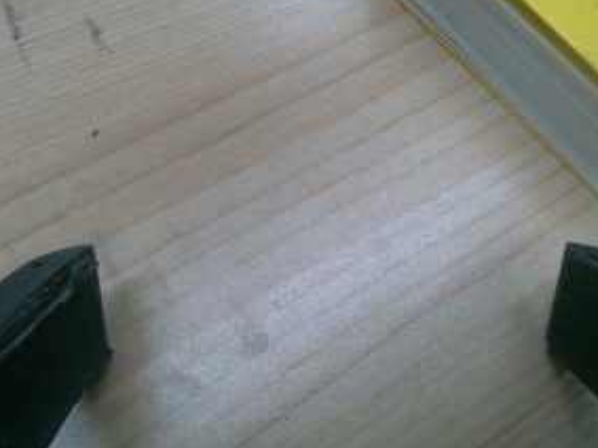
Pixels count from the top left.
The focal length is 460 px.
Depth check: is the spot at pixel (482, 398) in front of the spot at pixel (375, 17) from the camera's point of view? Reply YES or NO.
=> YES
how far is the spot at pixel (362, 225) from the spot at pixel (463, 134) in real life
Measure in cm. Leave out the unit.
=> 4
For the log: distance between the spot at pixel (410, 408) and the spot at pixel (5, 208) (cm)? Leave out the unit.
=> 11
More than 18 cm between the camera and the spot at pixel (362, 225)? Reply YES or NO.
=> NO
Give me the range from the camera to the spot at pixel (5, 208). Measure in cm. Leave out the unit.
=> 11
